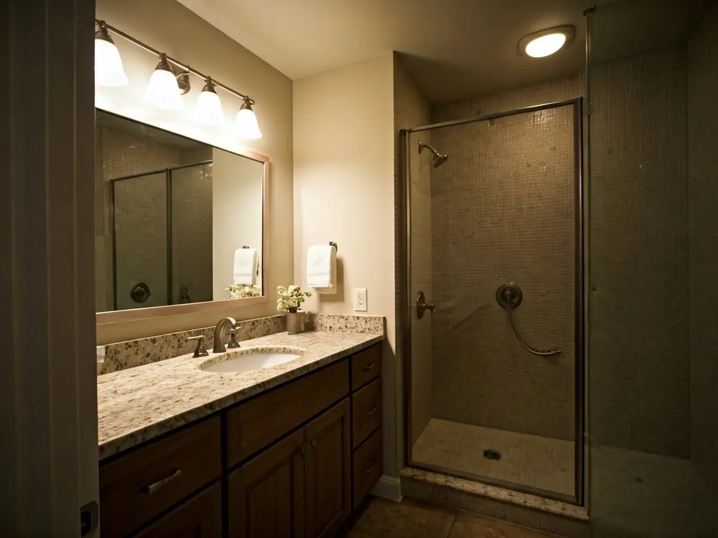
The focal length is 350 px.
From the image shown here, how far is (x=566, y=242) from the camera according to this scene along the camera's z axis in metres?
2.14

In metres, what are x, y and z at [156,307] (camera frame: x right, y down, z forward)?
(-0.82, 0.16, 1.42)

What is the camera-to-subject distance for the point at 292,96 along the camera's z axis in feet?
7.24

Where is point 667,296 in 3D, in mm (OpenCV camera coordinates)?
(1244, 110, 1378)

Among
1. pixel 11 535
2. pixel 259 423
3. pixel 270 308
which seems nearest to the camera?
pixel 11 535

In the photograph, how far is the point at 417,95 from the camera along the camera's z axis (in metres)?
2.33

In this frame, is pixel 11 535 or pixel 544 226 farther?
pixel 544 226

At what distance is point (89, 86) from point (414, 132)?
1.82m

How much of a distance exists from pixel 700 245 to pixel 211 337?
2021 mm

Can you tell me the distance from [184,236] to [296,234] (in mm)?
756

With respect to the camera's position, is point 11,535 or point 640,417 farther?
point 640,417

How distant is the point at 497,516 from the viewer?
5.66 feet

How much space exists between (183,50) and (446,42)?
4.28 feet

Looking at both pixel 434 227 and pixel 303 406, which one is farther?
pixel 434 227

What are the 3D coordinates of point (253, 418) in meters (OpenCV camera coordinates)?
(-0.33, 0.47, 1.09)

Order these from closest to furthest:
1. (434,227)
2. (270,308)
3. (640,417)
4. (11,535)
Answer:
(11,535), (640,417), (270,308), (434,227)

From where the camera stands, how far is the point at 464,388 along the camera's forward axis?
243 centimetres

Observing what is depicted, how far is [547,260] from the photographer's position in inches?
86.3

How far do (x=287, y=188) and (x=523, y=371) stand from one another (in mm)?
1953

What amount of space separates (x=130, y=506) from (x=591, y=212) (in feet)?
6.34

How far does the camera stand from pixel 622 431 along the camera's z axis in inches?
58.8

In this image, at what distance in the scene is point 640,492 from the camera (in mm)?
1397

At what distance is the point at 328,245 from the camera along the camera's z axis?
202 cm
